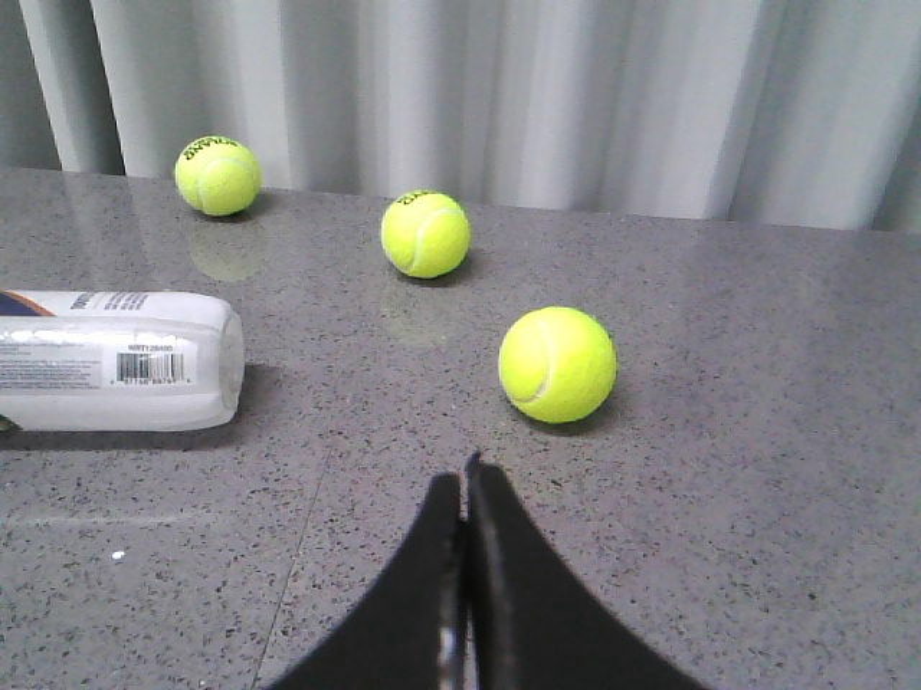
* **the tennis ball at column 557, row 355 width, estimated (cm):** 6
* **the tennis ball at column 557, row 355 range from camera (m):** 0.38
